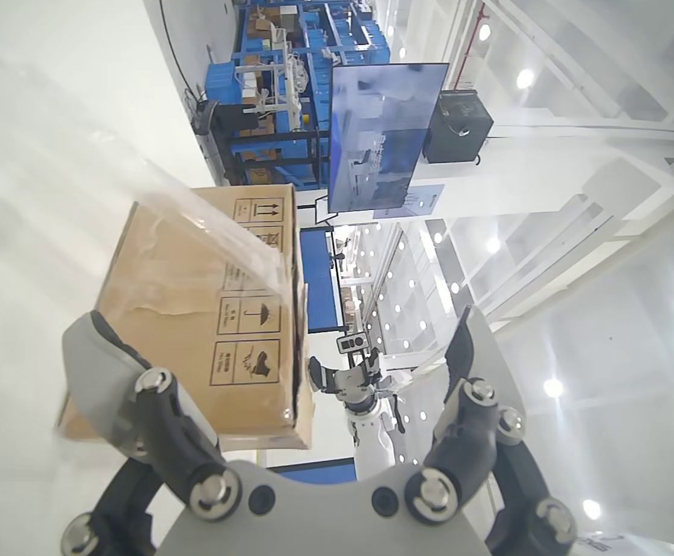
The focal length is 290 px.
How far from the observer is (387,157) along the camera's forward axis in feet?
8.427

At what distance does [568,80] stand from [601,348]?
11.055 ft

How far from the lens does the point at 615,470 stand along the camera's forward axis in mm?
3152

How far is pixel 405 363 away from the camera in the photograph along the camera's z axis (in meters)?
6.104

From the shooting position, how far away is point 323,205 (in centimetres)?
330.9

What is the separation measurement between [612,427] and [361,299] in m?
4.730

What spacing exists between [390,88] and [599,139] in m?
3.318

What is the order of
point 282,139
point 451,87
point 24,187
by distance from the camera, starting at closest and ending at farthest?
point 24,187 → point 282,139 → point 451,87

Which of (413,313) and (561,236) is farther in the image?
(413,313)

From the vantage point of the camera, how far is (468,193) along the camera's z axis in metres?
3.872

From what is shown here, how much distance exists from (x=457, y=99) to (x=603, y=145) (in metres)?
1.993

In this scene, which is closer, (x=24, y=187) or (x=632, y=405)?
(x=24, y=187)

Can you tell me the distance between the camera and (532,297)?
471.0cm

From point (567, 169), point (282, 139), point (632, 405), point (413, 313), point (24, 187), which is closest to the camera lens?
point (24, 187)

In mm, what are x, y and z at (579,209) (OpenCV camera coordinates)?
(3325, -951, 3978)

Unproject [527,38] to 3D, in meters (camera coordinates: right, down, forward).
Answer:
(2.395, -3.010, 3.620)

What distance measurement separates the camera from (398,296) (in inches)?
269.49

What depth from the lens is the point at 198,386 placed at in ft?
0.620

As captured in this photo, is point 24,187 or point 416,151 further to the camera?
point 416,151

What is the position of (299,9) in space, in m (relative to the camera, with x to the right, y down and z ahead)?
(-0.534, -3.857, 4.142)

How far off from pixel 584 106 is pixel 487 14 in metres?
1.991

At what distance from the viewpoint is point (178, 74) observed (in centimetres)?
196.0

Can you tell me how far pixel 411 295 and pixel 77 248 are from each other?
260.28 inches
